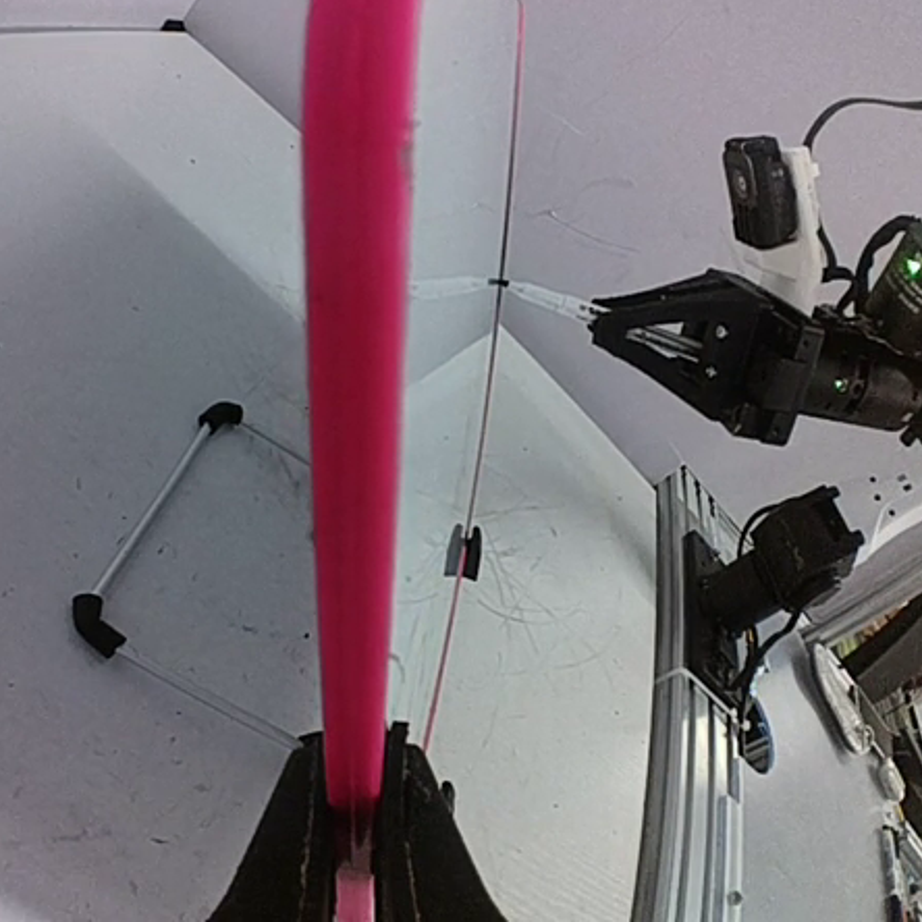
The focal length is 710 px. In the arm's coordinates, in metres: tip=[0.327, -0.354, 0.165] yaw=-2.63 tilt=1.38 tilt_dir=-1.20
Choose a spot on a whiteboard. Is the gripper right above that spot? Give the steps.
Whiteboard: at (356, 341)
Where the gripper would land: (61, 885)
Error right in the picture ≈ -0.044 m (as if seen from straight overhead; perspective puts the point's pixel right of the landing spot)
Error up in the picture ≈ -0.001 m
Picture right, in the arm's axes = (cos(yaw), sin(yaw)) = (cos(-2.63), sin(-2.63)) = (-0.872, -0.490)
Picture up, in the arm's axes = (-sin(yaw), cos(yaw)) = (0.490, -0.872)
Move = error right · picture right + error up · picture up = -0.044 · (-0.872, -0.490) + (-0.001) · (0.490, -0.872) = (0.038, 0.022) m
Goal = tip + move = (0.327, -0.354) + (0.038, 0.022) = (0.365, -0.332) m
Length of the move = √(0.038² + 0.022²) = 0.044 m
Lined up (within 0.02 m)? 0.044 ≥ 0.02, so no
